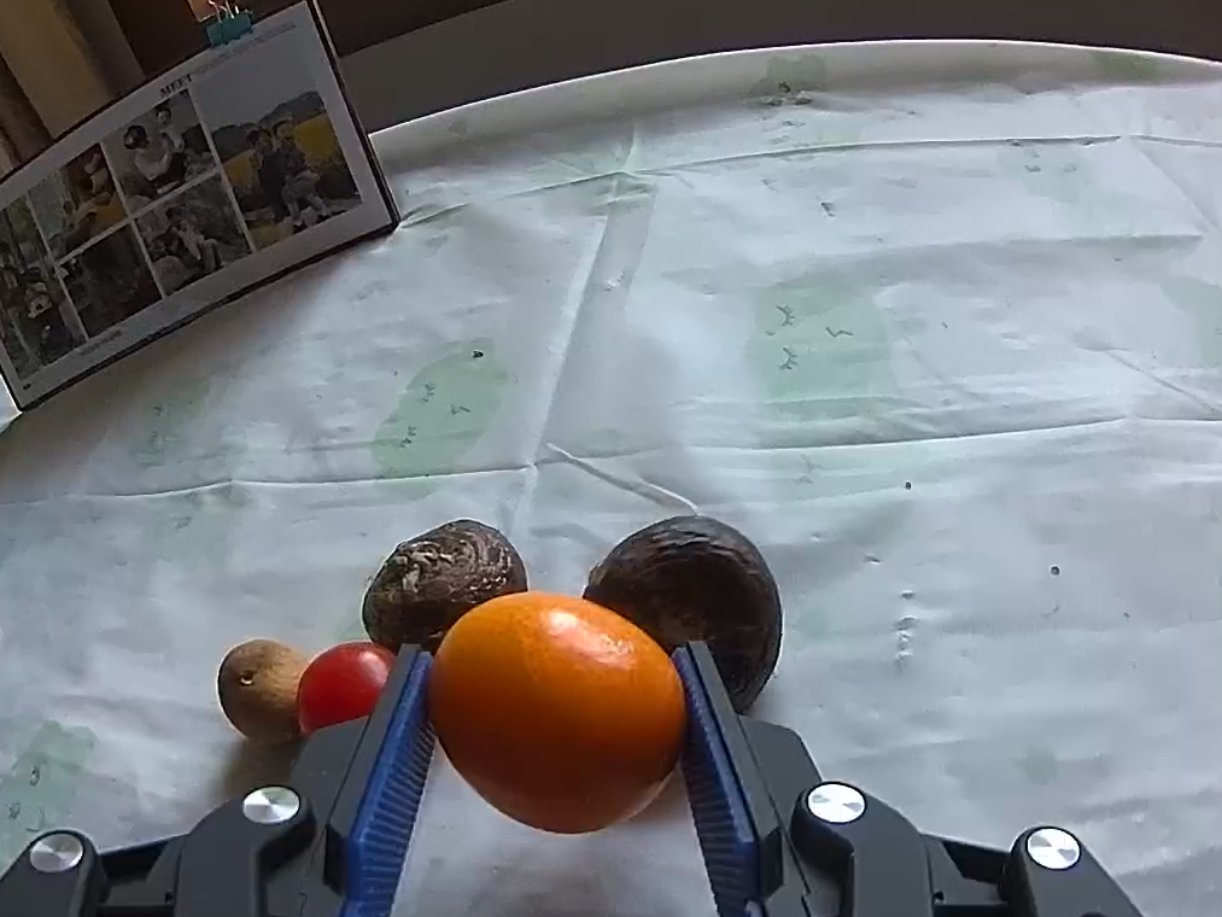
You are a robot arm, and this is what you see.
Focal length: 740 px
> Would you mind estimating how wide the orange at (556, 704) is? In mm, please. Answer in JSON.
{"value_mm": 38}
> Distance of the red tomato at (341, 682) from the lens? In mm, please. Answer in JSON.
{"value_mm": 146}
> dist the small brown fruit at (261, 671) to the orange at (556, 704)? In mm, please. Answer in JSON.
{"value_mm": 93}
> Would you say the orange at (556, 704) or the small brown fruit at (261, 671) is farther from the camera? Answer in JSON.
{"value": "small brown fruit"}
